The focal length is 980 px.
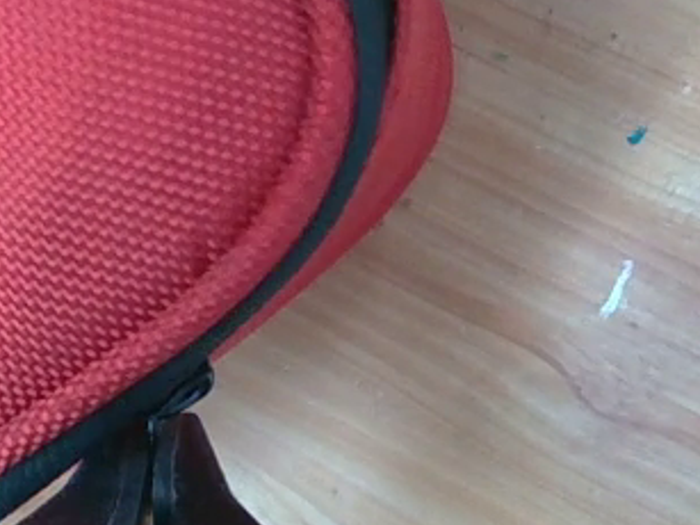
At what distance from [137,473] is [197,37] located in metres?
0.049

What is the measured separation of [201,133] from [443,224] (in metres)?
0.106

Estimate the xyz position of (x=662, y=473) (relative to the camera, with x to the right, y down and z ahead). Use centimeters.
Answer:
(5.9, 4.1, 19.9)

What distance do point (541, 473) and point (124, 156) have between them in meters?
0.130

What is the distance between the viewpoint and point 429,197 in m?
0.200

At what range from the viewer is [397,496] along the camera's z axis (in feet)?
0.680

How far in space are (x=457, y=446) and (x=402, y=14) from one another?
11.2 centimetres

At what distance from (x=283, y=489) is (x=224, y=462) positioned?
0.047 feet

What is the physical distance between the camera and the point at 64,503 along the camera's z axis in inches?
3.88

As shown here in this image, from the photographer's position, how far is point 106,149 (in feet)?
0.329

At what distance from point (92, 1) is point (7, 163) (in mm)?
19

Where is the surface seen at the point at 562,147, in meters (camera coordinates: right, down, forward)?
(0.039, -0.022, 0.196)

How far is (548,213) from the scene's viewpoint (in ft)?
0.647

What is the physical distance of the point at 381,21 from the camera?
108 millimetres

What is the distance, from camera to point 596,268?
19.7 cm

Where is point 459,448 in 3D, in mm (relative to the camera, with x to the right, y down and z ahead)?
(21, 38, 204)

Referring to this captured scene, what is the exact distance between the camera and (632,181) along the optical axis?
195mm

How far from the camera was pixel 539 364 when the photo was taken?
200 millimetres
